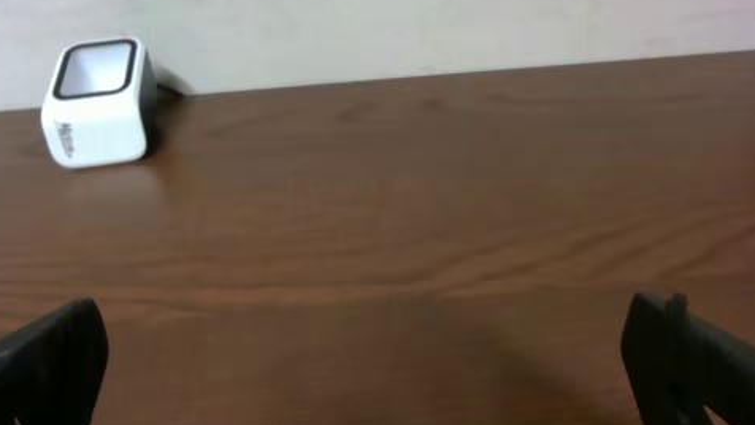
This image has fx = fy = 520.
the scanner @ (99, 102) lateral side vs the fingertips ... left
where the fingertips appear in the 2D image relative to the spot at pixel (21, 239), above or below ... below
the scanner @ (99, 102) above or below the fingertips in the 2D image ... above
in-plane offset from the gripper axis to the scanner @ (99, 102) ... 23.0 cm left; 7.2 cm down
